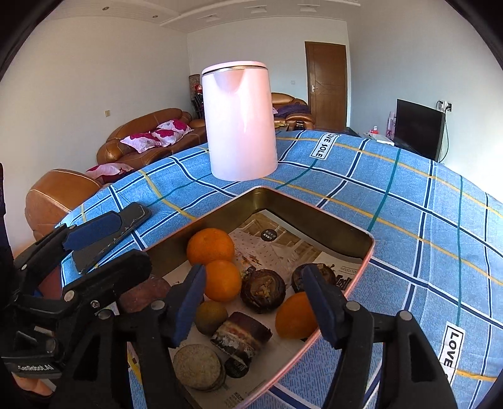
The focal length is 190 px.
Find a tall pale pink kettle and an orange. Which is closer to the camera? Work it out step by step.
Tall pale pink kettle: pixel (236, 90), depth ≈ 25.6 cm
Orange: pixel (210, 244), depth ≈ 17.2 cm
Depths: 17.2 < 25.6
Answer: orange
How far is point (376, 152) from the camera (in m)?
0.310
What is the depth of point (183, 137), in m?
2.423
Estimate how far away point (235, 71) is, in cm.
23.4
